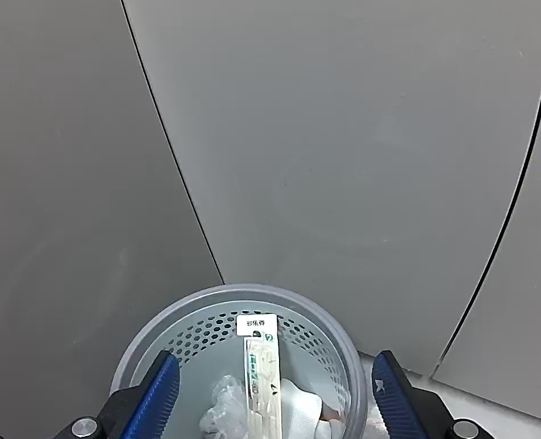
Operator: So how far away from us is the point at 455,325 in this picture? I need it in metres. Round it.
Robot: roughly 0.37 metres
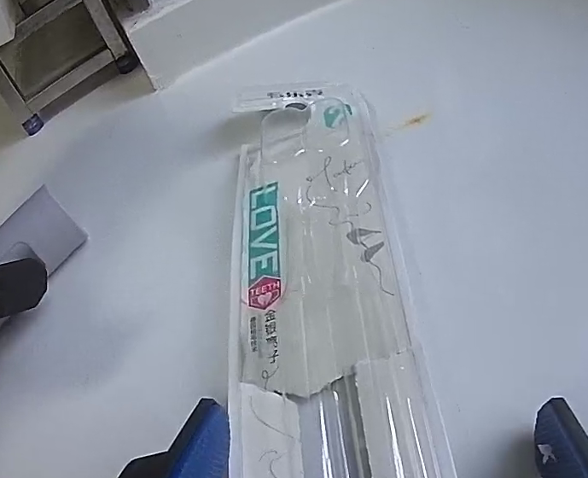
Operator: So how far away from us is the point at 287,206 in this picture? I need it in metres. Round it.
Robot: roughly 0.19 metres
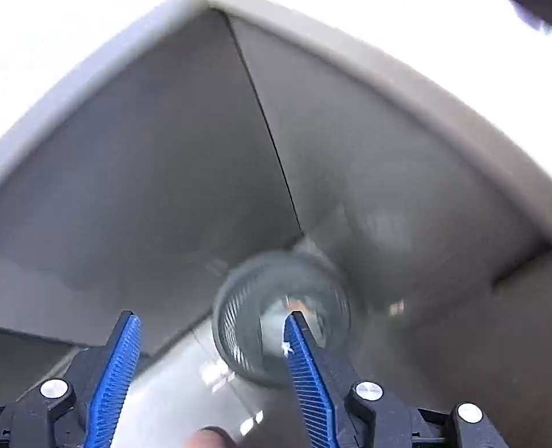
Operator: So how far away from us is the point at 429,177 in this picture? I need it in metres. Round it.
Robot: roughly 0.26 metres
